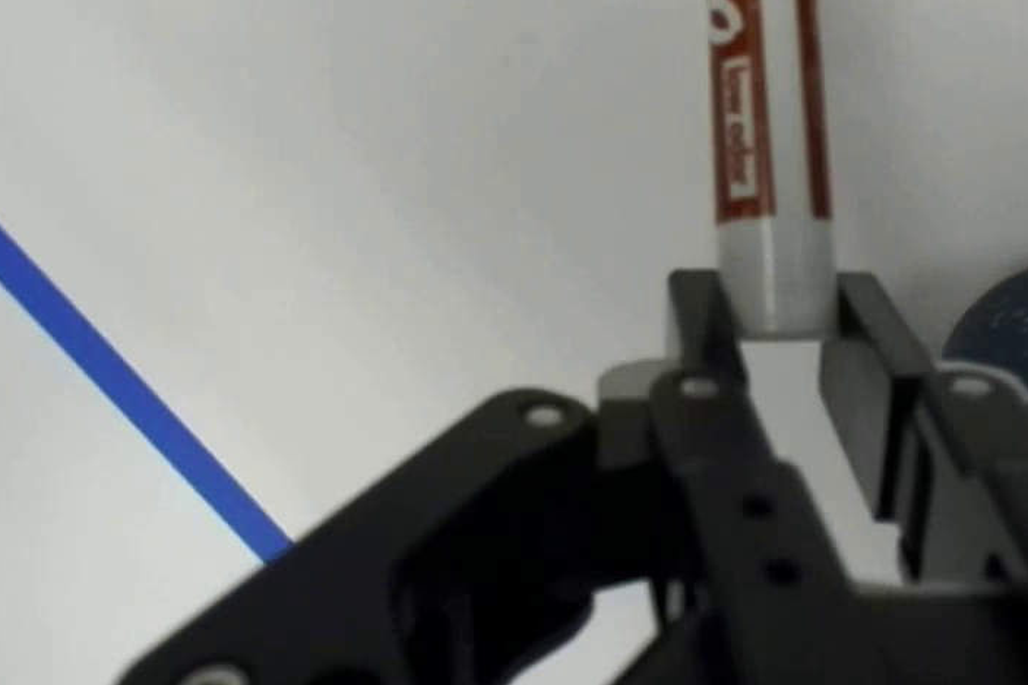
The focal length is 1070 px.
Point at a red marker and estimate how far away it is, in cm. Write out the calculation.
Position in the image: (769, 16)
Edge pixels: (707, 17), (817, 12)
Apparent size = √((817 − 707)² + (17 − 12)²) = 110 px
Real size ≈ 1.6 cm
Depth = focal length × real size / apparent size = 1070 × 1.6 / 110 = 15.6 cm
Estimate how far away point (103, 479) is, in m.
0.467
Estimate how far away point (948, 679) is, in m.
0.085
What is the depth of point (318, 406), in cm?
41.5
